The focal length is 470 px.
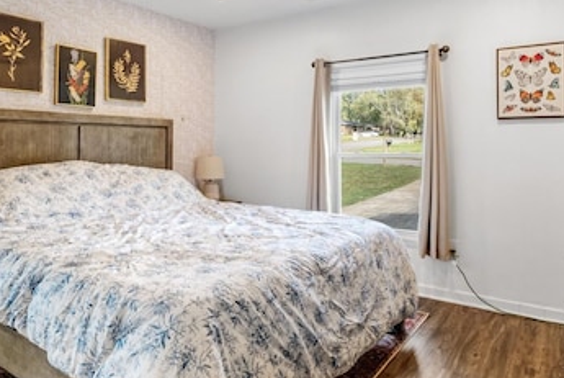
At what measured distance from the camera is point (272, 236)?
2645 mm

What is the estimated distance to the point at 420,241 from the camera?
384cm

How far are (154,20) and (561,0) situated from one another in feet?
10.7

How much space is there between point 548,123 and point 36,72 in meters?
3.69

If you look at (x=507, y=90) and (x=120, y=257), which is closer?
(x=120, y=257)

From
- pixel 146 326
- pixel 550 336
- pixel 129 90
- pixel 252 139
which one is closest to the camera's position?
pixel 146 326

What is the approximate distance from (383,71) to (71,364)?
330cm

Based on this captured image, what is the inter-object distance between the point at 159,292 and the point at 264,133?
10.5ft

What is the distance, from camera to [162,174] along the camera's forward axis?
377cm

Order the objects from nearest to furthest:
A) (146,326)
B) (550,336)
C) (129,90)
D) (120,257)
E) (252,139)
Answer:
1. (146,326)
2. (120,257)
3. (550,336)
4. (129,90)
5. (252,139)

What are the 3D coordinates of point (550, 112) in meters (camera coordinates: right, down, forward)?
(1.82, -0.55, 3.41)

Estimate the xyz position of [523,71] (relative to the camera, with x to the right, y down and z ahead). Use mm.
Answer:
(1697, -853, 3461)

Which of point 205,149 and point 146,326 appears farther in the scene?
point 205,149

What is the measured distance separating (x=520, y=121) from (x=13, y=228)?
3.44 meters

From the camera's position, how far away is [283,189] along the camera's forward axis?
466 centimetres

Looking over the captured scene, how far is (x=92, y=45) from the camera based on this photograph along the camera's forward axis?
365cm

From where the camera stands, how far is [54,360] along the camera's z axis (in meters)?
1.78

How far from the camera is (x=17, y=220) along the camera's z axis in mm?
2615

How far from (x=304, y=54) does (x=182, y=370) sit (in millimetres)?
3482

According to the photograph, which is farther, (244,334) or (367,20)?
(367,20)

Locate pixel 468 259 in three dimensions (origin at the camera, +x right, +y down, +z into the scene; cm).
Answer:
(139, 51, 382)

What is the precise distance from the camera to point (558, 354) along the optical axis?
3038 mm

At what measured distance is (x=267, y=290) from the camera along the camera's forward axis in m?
1.90
